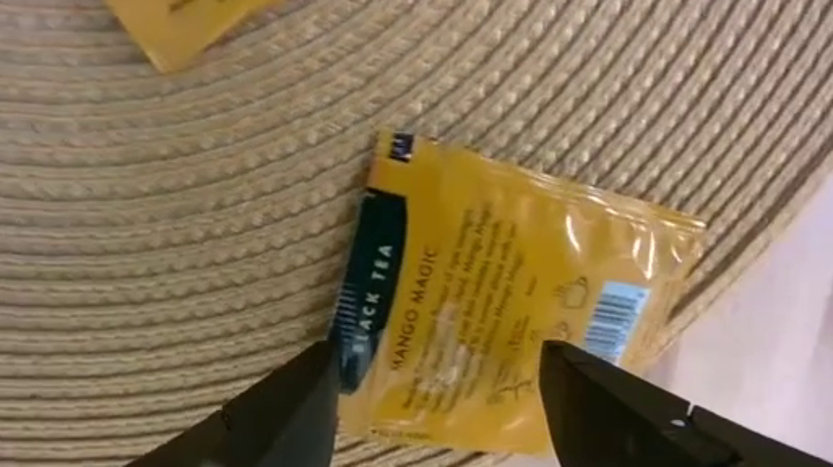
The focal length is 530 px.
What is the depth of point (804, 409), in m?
0.154
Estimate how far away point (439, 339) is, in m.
0.110
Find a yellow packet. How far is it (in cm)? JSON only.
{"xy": [510, 258], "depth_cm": 10.7}
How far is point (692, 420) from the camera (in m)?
0.072
